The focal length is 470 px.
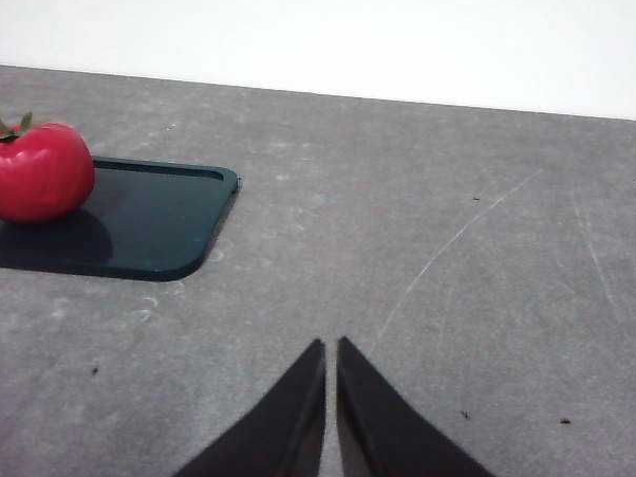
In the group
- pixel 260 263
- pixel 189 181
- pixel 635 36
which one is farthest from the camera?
pixel 635 36

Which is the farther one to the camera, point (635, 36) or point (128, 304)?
point (635, 36)

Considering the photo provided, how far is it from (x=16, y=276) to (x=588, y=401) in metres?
0.356

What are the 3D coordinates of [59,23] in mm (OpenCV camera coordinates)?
(-358, -298, 671)

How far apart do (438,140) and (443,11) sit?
18.7 cm

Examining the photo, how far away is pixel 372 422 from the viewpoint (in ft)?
0.266

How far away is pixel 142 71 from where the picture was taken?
697mm

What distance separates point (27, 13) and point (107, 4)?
116 mm

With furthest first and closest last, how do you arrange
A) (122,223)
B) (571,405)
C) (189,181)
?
(189,181)
(122,223)
(571,405)

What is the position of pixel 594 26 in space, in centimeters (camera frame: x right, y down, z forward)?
(36.2, -27.7, 61.9)

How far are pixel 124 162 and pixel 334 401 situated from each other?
1.050 ft

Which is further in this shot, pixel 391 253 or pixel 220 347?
pixel 391 253

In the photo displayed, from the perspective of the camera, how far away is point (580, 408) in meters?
0.255

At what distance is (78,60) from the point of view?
695 mm

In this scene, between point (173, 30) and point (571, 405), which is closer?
point (571, 405)

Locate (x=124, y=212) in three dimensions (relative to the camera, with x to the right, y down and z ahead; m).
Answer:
(-0.154, -0.021, 0.384)

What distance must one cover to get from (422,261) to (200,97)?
41.9cm

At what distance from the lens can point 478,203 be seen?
1.461ft

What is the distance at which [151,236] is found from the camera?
357 mm

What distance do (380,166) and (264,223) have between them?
0.167 meters

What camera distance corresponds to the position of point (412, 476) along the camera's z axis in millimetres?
67

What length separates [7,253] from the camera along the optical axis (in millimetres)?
330

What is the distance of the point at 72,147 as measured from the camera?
34.5cm
